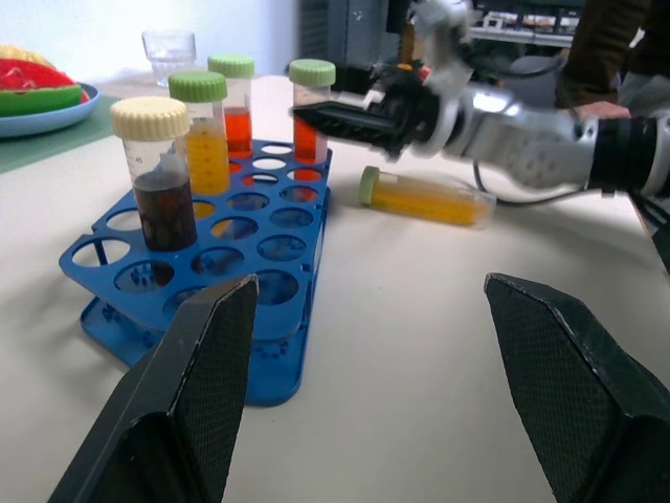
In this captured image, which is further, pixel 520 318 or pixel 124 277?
pixel 124 277

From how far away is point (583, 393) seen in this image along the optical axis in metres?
0.066

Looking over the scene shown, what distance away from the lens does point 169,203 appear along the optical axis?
21.0 centimetres

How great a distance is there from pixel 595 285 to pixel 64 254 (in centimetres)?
33.5

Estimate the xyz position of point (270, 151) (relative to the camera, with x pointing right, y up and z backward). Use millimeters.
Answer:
(-59, 93, -374)

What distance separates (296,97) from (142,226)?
15.8 centimetres

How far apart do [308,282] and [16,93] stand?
42.2 cm

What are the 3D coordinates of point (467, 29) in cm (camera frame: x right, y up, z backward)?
(10.0, 17.1, -31.0)

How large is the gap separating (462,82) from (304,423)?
0.278m

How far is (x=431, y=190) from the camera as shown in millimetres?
352

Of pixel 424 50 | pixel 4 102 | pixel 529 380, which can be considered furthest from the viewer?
pixel 4 102

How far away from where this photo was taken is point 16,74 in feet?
1.511

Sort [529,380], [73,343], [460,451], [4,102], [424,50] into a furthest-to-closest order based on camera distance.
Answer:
[4,102] → [424,50] → [73,343] → [460,451] → [529,380]

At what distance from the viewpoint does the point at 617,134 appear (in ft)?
1.010

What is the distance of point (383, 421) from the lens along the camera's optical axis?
190 millimetres

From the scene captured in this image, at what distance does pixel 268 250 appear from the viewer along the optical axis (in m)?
0.242

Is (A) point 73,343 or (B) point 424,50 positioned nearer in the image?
(A) point 73,343

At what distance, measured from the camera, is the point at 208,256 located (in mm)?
230

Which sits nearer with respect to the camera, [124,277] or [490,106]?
[124,277]

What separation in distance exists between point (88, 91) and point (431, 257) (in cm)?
51.0

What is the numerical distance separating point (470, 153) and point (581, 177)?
8.8 centimetres

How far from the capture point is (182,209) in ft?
0.710

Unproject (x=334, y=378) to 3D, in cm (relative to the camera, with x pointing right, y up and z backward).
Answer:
(-0.1, -6.4, -21.0)
